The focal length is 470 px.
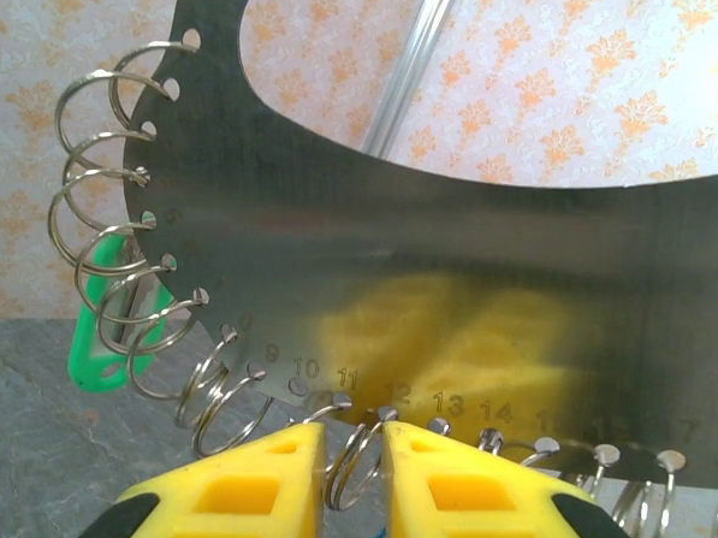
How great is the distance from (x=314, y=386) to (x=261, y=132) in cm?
5.1

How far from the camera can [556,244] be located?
76mm

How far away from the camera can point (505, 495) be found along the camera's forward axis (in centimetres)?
6.7

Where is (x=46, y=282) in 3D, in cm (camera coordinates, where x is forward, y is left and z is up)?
(57.7, 39.0, -1.6)

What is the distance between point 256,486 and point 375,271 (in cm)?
4.1

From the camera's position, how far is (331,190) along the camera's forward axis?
8.5 centimetres

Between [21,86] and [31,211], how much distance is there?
0.451ft

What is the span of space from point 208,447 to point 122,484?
0.293 feet

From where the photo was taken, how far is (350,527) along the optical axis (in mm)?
429

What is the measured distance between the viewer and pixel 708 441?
0.250 ft

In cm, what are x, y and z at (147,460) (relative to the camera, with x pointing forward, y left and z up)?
(40.7, 18.5, -16.7)

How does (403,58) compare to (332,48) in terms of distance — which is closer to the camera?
(332,48)

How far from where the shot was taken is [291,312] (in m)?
0.094

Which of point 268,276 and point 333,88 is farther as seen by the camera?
point 333,88

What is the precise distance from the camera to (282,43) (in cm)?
62.9

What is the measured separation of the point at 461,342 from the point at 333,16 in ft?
2.247

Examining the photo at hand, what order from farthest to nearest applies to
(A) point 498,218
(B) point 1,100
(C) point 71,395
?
(B) point 1,100 → (C) point 71,395 → (A) point 498,218

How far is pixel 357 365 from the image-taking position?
3.64 inches

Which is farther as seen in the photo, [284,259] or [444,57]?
[444,57]

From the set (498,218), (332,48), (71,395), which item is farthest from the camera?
(332,48)

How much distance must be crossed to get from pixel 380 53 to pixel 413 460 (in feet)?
2.507

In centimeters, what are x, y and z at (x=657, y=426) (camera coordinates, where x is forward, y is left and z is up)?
(7.8, -4.9, -2.6)

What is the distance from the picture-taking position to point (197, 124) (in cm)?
8.9
